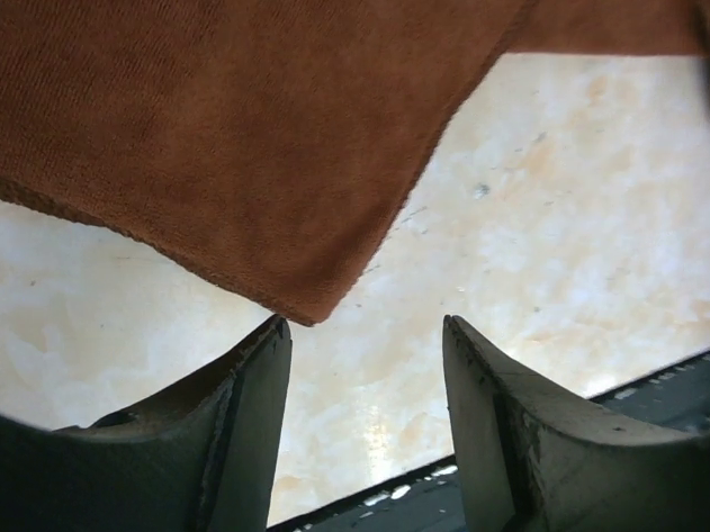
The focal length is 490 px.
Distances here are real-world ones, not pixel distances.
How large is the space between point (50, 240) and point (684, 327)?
408mm

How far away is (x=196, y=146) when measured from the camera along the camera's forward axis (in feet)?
0.59

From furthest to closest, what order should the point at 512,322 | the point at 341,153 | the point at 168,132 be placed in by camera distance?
the point at 512,322, the point at 341,153, the point at 168,132

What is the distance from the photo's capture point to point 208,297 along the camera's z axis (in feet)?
0.68

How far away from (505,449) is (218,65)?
15.9 cm

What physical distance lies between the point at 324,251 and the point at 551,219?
136 millimetres

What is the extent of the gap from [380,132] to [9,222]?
0.14 meters

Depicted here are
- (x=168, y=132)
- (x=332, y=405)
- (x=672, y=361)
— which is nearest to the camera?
(x=168, y=132)

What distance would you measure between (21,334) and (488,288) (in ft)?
0.71

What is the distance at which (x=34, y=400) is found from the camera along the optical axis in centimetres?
19.2

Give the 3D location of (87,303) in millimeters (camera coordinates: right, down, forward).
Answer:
(-103, 14, 188)

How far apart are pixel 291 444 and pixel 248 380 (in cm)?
16.9

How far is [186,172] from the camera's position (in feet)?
0.60

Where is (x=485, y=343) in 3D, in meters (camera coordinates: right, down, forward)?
(0.032, 0.019, 0.118)

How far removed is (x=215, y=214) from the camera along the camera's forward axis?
0.19 metres

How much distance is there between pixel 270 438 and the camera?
0.11 m

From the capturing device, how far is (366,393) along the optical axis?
257 millimetres

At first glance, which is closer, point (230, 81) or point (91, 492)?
point (91, 492)

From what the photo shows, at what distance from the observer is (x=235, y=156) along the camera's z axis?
0.19 metres

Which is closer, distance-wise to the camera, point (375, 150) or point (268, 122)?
point (268, 122)

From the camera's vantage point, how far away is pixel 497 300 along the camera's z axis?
0.896 feet

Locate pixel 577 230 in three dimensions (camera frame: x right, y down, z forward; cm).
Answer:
(13.0, -2.1, 28.0)
